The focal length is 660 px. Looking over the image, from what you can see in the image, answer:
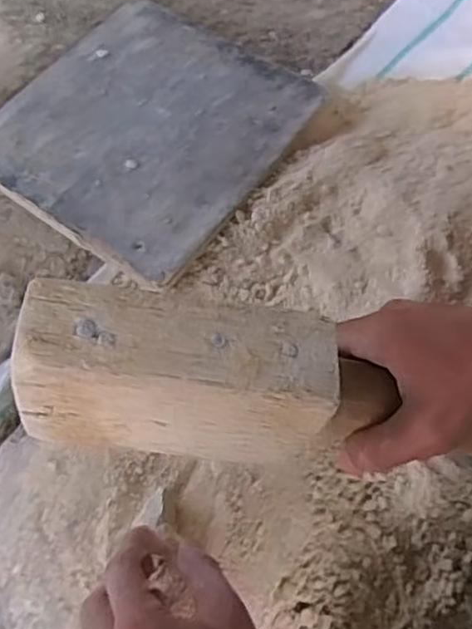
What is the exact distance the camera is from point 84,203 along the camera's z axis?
21.46 inches

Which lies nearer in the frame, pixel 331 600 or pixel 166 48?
pixel 331 600

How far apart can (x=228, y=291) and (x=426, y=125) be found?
0.783 ft

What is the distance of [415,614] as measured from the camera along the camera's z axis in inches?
18.08

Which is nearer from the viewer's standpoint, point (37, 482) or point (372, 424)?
point (372, 424)

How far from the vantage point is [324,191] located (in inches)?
21.25

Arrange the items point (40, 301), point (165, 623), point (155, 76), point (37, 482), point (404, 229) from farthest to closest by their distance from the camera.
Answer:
1. point (155, 76)
2. point (404, 229)
3. point (37, 482)
4. point (165, 623)
5. point (40, 301)

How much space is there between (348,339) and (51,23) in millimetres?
481

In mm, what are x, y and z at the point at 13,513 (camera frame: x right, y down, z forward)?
(-138, 122, 430)

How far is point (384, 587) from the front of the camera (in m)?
0.468

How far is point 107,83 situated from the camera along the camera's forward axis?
0.594 metres

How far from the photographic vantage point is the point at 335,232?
52.7 cm

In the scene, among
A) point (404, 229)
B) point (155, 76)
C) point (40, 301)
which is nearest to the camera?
point (40, 301)

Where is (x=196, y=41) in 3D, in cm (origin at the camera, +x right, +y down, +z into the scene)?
(-3.7, -25.9, 60.7)

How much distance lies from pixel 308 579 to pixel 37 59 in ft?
1.672

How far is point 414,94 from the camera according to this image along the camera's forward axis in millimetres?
604

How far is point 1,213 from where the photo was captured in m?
0.572

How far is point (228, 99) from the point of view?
581 millimetres

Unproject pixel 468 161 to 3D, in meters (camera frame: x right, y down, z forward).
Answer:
(0.195, -0.129, 0.544)

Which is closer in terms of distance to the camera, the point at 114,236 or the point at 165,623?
the point at 165,623

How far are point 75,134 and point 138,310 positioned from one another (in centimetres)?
33.6

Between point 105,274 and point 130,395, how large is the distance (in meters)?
0.253

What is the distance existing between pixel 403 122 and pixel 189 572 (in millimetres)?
411
